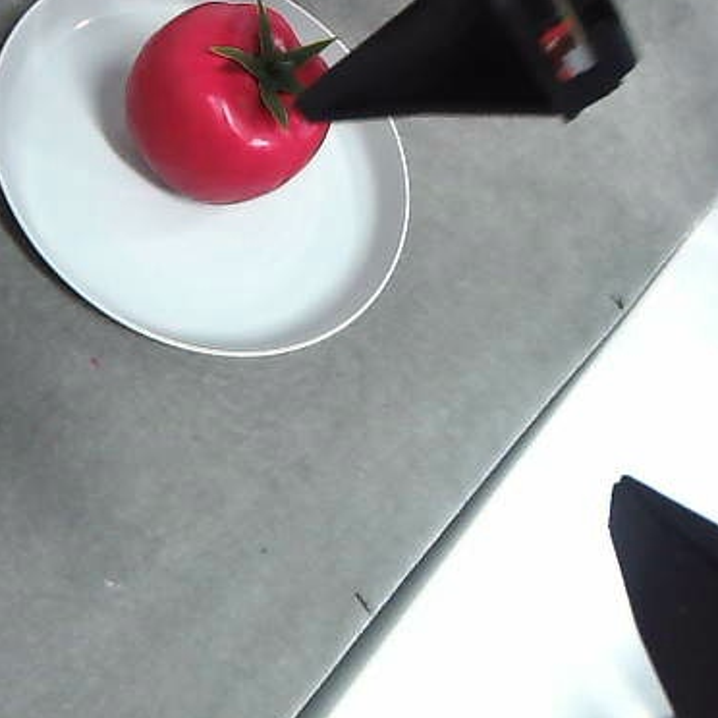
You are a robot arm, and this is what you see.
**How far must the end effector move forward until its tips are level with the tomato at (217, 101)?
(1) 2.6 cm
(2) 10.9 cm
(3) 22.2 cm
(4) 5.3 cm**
3

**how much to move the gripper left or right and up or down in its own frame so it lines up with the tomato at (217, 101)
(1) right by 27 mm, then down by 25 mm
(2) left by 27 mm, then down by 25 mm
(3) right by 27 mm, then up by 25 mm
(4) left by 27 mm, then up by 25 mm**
4

